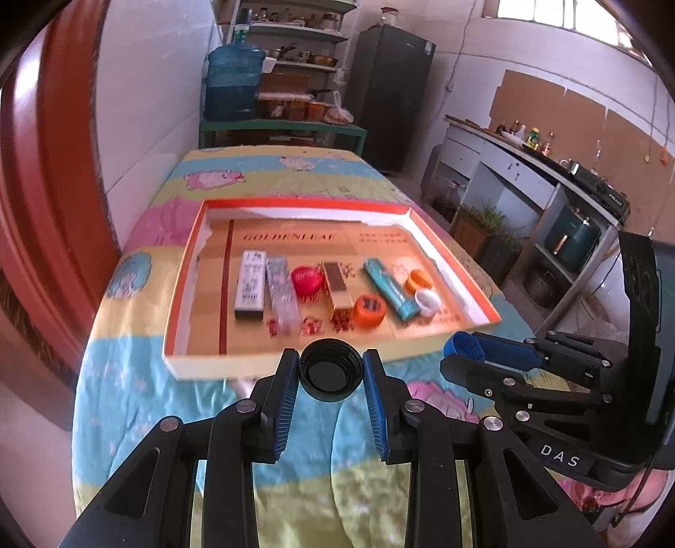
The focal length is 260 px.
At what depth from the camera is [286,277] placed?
0.745 feet

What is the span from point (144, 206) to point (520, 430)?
1.618ft

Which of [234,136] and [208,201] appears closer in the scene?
[208,201]

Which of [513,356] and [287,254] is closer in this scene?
[513,356]

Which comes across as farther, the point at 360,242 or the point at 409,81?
the point at 409,81

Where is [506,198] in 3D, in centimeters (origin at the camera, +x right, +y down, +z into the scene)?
(110.9, -58.0, 131.9)

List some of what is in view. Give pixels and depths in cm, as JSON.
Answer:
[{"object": "black bottle cap", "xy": [331, 371], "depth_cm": 11.9}, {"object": "red cap", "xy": [306, 281], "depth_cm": 24.0}, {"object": "cartoon-printed blanket", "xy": [139, 380], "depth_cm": 14.8}]

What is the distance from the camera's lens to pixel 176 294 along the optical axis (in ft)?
0.58

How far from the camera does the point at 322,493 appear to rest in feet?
0.41

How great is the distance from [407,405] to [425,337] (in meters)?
0.13

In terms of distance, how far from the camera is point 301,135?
6.091 ft

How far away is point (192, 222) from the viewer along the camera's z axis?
30.0cm

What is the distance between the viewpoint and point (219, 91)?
82.1 cm

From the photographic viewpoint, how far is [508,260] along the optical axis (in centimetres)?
112.1

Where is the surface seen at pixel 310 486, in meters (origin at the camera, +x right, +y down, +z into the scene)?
(-0.014, 0.123, 0.128)

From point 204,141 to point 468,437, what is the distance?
127.9 cm

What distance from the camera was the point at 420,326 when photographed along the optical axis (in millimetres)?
244

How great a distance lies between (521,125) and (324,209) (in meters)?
1.85
